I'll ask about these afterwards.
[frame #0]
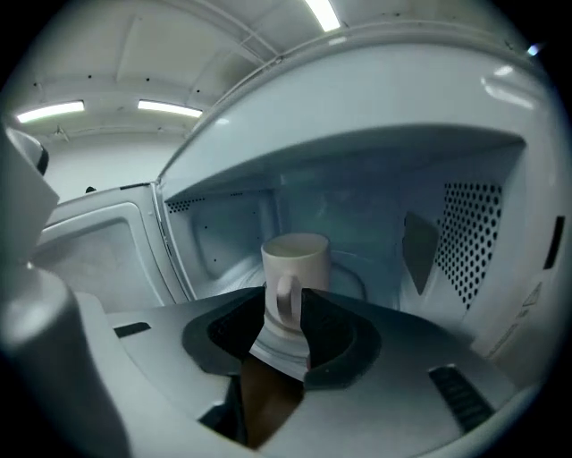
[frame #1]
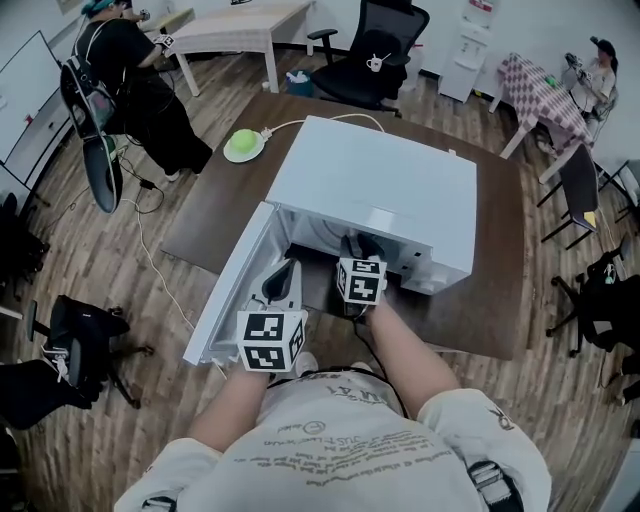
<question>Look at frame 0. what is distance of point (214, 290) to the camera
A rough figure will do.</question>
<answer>0.22 m</answer>
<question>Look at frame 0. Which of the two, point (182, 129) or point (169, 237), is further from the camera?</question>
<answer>point (182, 129)</answer>
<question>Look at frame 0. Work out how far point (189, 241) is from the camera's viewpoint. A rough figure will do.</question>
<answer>0.18 m</answer>
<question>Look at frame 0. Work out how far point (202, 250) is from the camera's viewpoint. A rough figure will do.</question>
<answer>0.20 m</answer>
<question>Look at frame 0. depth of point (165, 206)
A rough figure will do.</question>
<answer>0.15 m</answer>
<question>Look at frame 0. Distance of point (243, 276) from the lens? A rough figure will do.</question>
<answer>0.27 m</answer>
